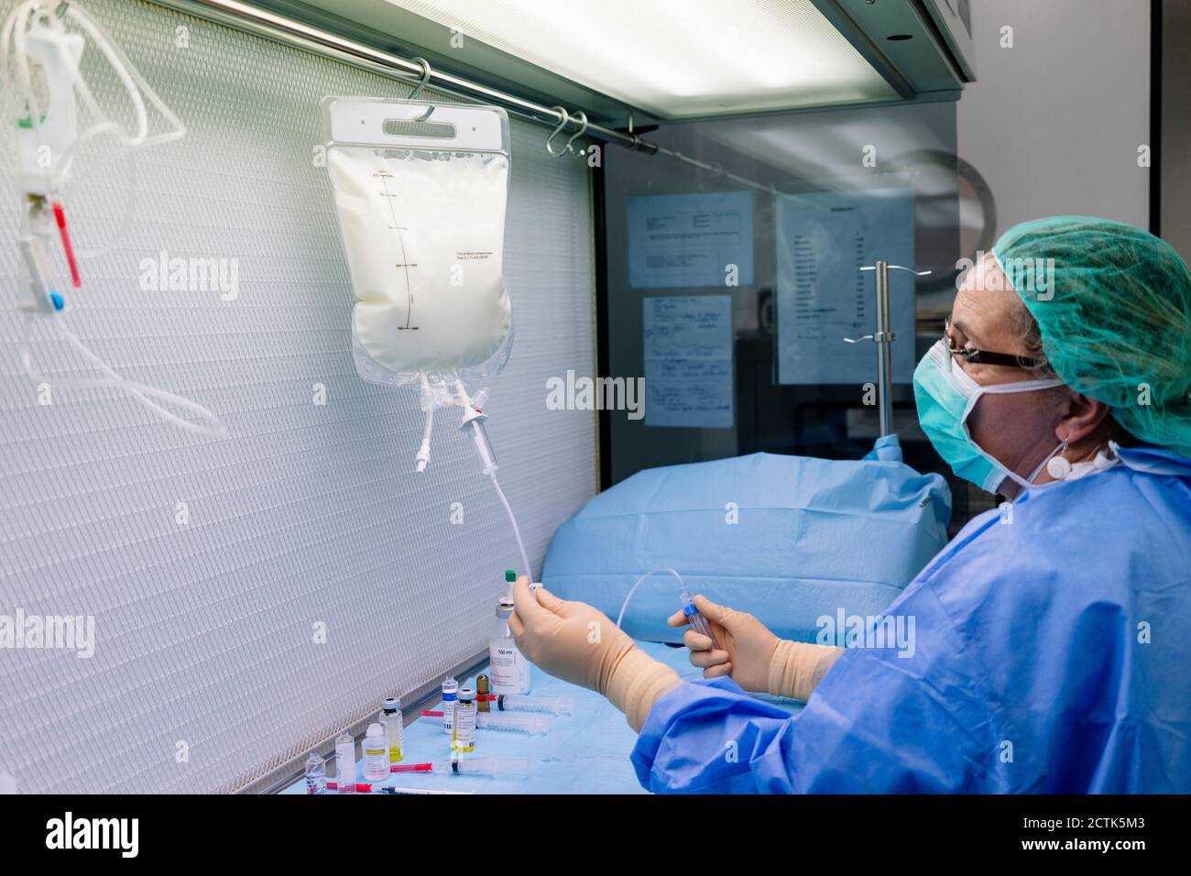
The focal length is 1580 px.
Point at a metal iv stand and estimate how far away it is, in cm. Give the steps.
Position in the image: (884, 341)
Edges: (882, 435), (885, 261)
Size in the image = sqrt((885 - 882)^2 + (435 - 261)^2) = 174 px
Actual size ≈ 24.9 cm
Depth = focal length * actual size / size in the image = 1580 * 24.9 / 174 = 226.1 cm
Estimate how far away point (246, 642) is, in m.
1.644
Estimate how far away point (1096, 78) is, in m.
2.194
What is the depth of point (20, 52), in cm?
129.3
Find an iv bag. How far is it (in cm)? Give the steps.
Position in the image: (423, 235)
Edges: (406, 102), (440, 380)
Size in the image = sqrt((440 - 406)^2 + (380 - 102)^2) = 280 px
Actual size ≈ 29.8 cm
Depth = focal length * actual size / size in the image = 1580 * 29.8 / 280 = 168.2 cm
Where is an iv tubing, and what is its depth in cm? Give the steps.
Position in the image: (123, 385)
Edges: (23, 340), (225, 432)
Size in the image = sqrt((225 - 23)^2 + (432 - 340)^2) = 222 px
Actual size ≈ 20.7 cm
Depth = focal length * actual size / size in the image = 1580 * 20.7 / 222 = 147.3 cm
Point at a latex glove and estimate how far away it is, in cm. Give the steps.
Position in the image: (754, 653)
Edges: (667, 621), (822, 678)
Size in the image = sqrt((822 - 667)^2 + (678 - 621)^2) = 165 px
Actual size ≈ 19.9 cm
Depth = focal length * actual size / size in the image = 1580 * 19.9 / 165 = 190.6 cm
